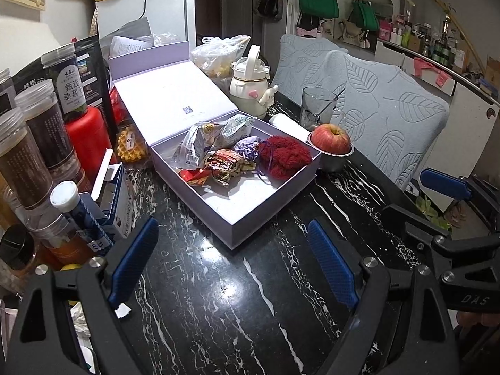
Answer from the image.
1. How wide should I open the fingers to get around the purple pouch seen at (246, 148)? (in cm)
4.4
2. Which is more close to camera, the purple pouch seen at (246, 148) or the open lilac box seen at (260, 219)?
open lilac box
